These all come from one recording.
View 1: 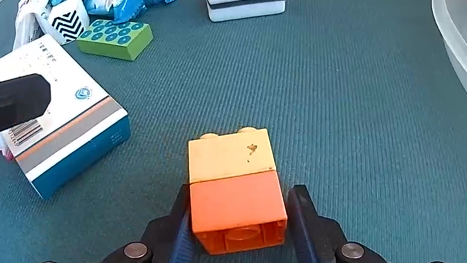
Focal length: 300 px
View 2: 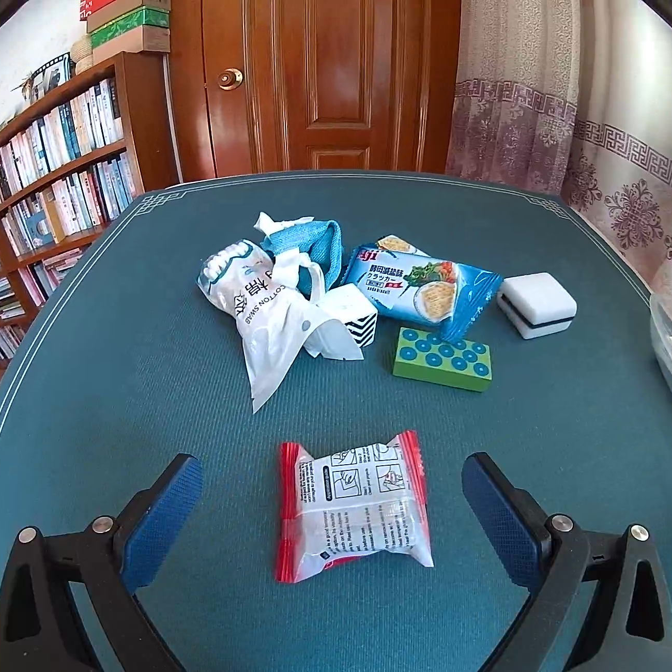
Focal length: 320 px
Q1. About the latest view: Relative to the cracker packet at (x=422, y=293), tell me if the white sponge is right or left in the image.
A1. right

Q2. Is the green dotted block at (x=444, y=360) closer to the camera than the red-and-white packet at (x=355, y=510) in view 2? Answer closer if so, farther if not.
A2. farther

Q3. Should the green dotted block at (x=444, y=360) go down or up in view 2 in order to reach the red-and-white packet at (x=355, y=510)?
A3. down

